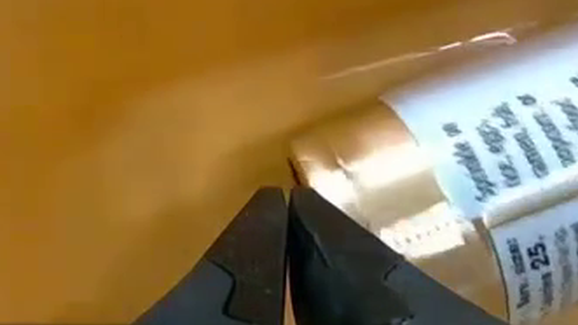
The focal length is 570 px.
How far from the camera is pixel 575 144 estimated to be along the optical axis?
10.5cm

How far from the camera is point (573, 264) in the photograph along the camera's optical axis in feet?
0.347

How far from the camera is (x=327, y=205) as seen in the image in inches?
3.80

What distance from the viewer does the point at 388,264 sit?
7.6 centimetres

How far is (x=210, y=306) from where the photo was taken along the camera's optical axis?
6.4 centimetres

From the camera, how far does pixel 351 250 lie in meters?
0.080

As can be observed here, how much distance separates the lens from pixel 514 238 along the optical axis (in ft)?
0.333

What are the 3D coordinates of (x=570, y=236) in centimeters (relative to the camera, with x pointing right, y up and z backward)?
(4.9, -1.3, -10.4)

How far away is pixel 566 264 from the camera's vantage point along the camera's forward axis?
4.15 inches

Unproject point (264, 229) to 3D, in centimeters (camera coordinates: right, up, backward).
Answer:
(-0.4, -1.0, -8.6)

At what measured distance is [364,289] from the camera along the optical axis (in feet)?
0.228
